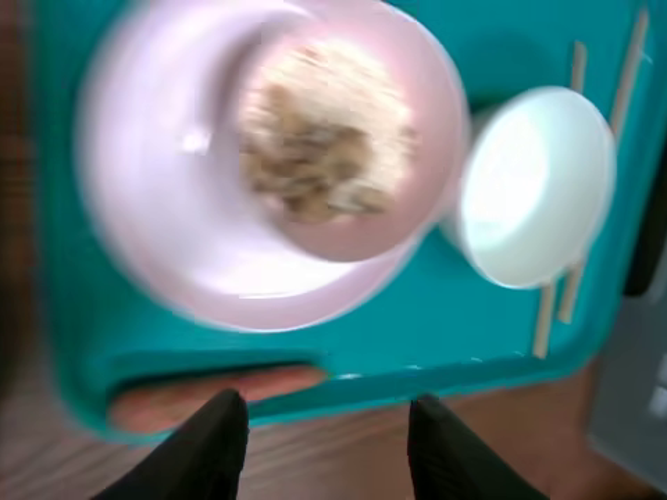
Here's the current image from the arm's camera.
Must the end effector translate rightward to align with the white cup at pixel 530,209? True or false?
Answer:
true
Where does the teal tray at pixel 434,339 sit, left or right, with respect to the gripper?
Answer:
right
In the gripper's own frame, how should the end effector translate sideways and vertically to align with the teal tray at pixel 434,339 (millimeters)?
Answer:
76 mm to the right, 130 mm down
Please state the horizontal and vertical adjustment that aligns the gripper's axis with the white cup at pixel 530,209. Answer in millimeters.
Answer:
139 mm to the right, 38 mm down
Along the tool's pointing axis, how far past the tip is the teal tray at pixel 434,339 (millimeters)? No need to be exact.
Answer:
198 mm
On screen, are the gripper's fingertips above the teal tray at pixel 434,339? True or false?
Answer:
false
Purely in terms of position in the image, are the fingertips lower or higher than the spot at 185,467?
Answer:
higher
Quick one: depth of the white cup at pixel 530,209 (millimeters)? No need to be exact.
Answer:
311 mm
